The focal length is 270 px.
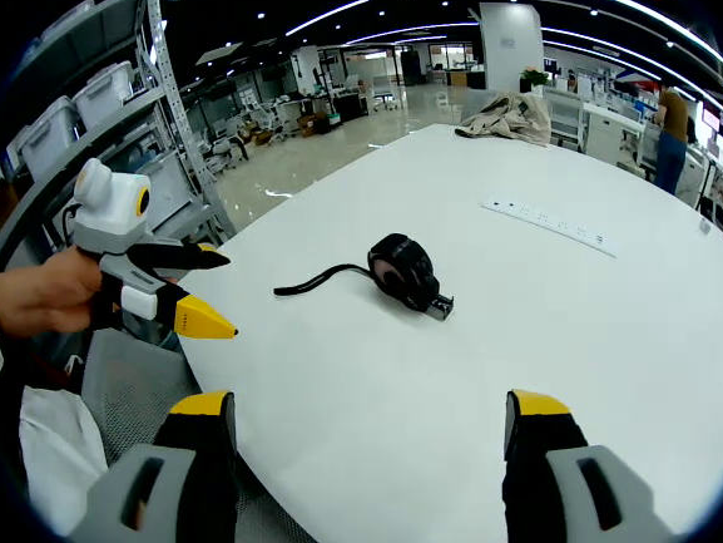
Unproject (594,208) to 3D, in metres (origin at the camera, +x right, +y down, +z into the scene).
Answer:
(0.532, -0.145, 0.420)

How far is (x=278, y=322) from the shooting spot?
1.227ft

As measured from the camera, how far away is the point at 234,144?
13.528 feet

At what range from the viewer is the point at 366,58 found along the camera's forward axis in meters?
4.911

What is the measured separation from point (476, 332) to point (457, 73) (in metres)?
6.687

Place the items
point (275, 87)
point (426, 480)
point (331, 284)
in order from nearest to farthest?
point (426, 480) → point (331, 284) → point (275, 87)

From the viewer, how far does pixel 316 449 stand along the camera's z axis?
234mm

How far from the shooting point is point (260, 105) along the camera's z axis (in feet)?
14.653

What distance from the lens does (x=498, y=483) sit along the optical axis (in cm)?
16.7

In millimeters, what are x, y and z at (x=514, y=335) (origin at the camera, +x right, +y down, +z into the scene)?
(187, 79, 281)

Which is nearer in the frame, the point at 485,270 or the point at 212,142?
the point at 485,270

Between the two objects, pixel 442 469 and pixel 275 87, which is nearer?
pixel 442 469

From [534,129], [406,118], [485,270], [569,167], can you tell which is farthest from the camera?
[406,118]

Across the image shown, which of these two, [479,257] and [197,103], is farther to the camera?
[197,103]

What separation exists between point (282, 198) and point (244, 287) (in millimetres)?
2237

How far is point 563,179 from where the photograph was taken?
52.5 centimetres

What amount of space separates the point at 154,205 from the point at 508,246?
4.189 ft

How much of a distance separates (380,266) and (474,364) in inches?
6.52

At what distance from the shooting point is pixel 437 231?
453mm

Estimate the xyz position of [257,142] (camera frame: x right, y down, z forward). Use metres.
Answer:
(-2.079, -2.546, 4.530)

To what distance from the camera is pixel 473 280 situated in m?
0.357

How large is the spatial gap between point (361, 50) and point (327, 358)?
23.370ft

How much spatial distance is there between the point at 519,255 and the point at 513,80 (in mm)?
5472
